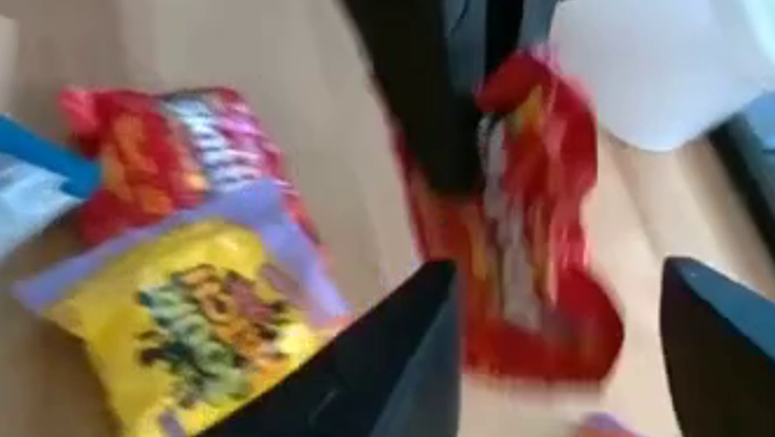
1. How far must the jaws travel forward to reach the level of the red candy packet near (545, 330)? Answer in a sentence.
The forward offset of the red candy packet near (545, 330) from the gripper's fingertips along the tool axis is 3.5 centimeters.
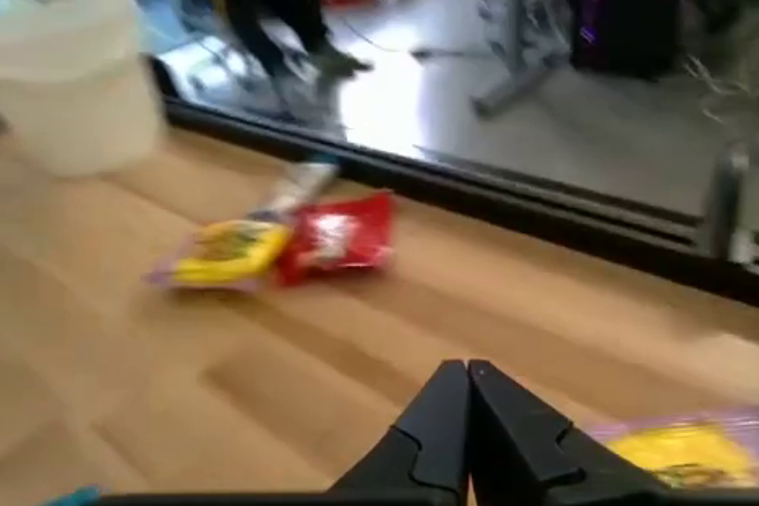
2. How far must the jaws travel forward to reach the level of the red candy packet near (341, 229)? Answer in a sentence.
The forward offset of the red candy packet near (341, 229) from the gripper's fingertips along the tool axis is 23.2 centimeters.
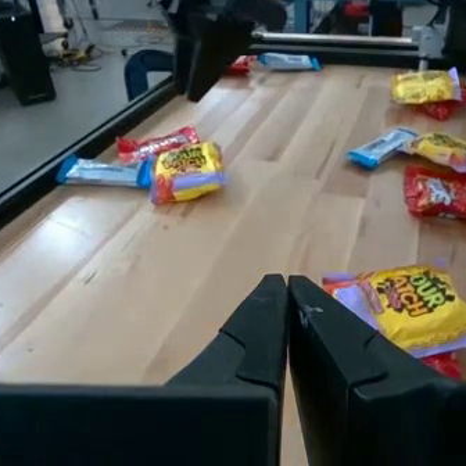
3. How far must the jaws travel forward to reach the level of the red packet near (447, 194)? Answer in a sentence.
The forward offset of the red packet near (447, 194) from the gripper's fingertips along the tool axis is 24.0 centimeters.
